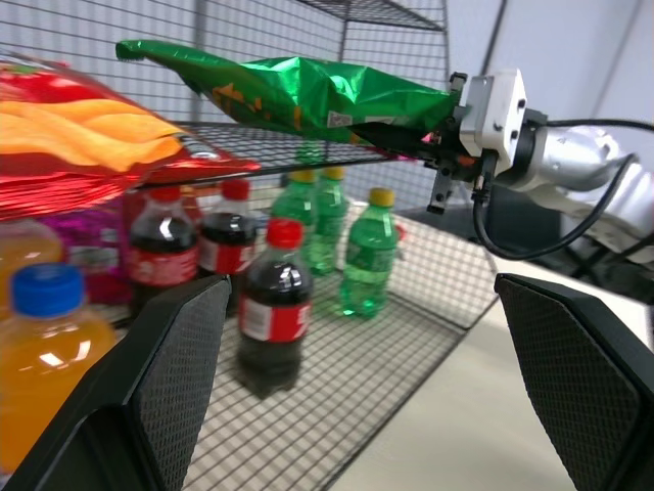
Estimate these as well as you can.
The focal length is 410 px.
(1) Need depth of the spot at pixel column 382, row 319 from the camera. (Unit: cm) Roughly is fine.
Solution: 49 centimetres
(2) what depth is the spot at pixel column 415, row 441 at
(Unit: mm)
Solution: 328 millimetres
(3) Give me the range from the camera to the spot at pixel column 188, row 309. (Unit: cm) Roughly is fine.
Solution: 8 centimetres
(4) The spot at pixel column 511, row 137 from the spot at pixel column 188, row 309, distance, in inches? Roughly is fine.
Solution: 10 inches
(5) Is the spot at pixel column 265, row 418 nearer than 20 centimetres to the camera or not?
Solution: no
